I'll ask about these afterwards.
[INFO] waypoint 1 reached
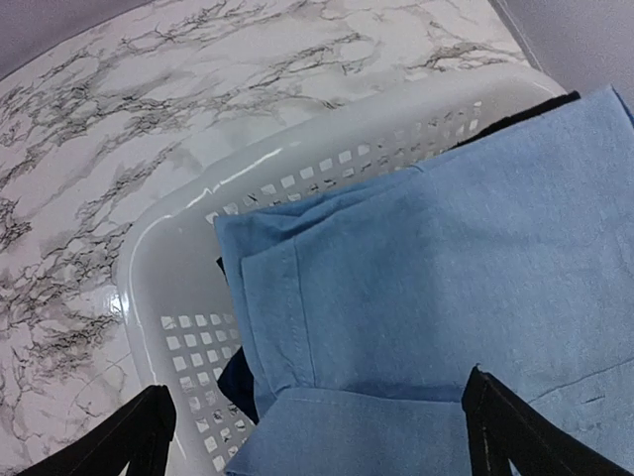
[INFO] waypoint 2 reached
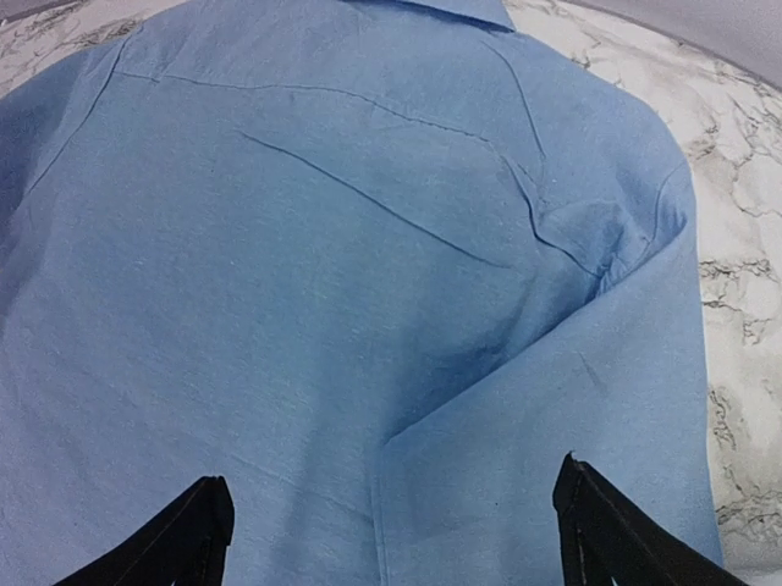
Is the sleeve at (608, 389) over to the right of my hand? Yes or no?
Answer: Yes.
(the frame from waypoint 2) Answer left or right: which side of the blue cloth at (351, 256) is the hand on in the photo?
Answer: Right.
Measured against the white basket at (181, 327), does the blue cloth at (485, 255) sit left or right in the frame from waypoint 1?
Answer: Right.
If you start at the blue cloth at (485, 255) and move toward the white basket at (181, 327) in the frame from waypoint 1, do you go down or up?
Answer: Down.
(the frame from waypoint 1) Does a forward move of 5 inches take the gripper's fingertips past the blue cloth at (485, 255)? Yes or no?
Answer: Yes.
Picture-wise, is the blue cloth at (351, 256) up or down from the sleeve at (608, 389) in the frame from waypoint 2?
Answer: Up.
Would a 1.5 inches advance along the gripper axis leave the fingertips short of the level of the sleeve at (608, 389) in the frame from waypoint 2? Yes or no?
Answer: Yes.
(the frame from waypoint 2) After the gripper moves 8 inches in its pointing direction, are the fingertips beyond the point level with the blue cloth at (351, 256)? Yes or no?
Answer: Yes.
